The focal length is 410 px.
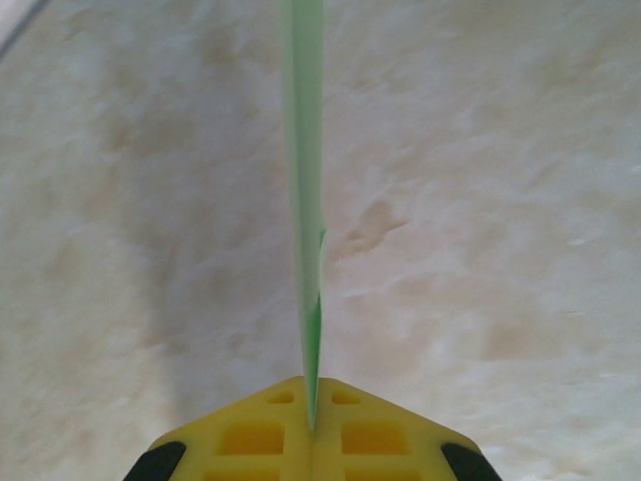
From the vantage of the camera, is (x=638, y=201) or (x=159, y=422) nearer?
(x=638, y=201)

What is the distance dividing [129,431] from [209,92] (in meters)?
0.32

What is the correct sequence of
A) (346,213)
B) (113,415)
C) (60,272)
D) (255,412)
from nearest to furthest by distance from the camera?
(255,412)
(346,213)
(113,415)
(60,272)

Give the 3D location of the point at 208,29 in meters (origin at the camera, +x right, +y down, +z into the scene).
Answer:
(-0.102, -0.190, 0.372)

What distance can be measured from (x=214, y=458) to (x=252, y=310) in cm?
27.6

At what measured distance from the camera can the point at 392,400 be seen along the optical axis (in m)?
0.29

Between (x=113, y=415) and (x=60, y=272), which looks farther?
(x=60, y=272)

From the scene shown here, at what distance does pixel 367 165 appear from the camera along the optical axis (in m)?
0.31

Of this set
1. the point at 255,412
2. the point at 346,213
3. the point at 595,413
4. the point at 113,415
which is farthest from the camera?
the point at 113,415

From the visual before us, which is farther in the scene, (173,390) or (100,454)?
(100,454)

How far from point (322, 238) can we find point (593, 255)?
0.586 ft

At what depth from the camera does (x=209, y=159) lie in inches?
14.21

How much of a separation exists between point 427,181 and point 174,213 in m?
0.22

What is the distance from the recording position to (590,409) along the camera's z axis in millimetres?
247

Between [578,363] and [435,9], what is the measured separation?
0.841ft

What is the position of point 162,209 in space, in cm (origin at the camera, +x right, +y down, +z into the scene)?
(-14.6, -2.8, 37.6)

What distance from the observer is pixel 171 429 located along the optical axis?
0.35 m

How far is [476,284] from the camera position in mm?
275

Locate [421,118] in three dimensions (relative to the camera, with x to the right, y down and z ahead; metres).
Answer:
(0.072, -0.087, 0.297)

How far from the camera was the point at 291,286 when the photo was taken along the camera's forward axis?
32.3cm

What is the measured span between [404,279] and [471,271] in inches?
1.77

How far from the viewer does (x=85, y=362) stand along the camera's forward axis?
0.40 metres

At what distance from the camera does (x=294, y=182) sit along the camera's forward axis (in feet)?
1.08
